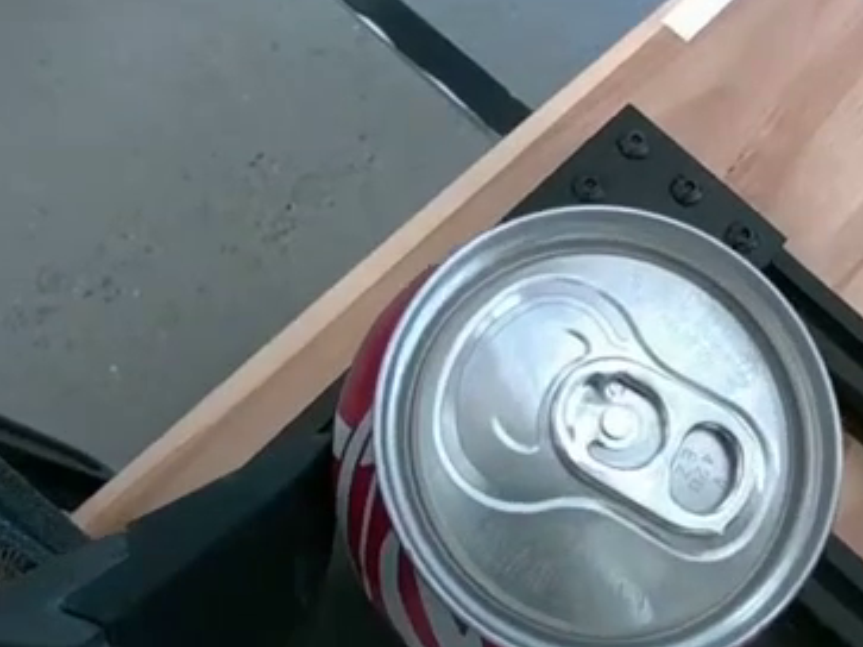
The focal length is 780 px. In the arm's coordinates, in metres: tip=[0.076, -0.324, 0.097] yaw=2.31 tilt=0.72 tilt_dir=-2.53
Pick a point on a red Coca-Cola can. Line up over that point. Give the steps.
Red Coca-Cola can: pixel (588, 422)
Spot straight below the gripper: (606, 472)
Gap right in the picture ≈ -0.007 m
Gap up in the picture ≈ 0.001 m
Picture right, in the arm's axes = (cos(yaw), sin(yaw)) = (cos(2.31), sin(2.31)) = (-0.674, 0.739)
Picture up, in the arm's axes = (-sin(yaw), cos(yaw)) = (-0.739, -0.674)
Move = gap right · picture right + gap up · picture up = -0.007 · (-0.674, 0.739) + 0.001 · (-0.739, -0.674) = (0.004, -0.006) m
New position = tip + move = (0.076, -0.324) + (0.004, -0.006) = (0.080, -0.330) m
Distance to move = √(0.004² + (-0.006)²) = 0.007 m
Lined up before the move (within 0.02 m)? 0.007 < 0.02, so yes
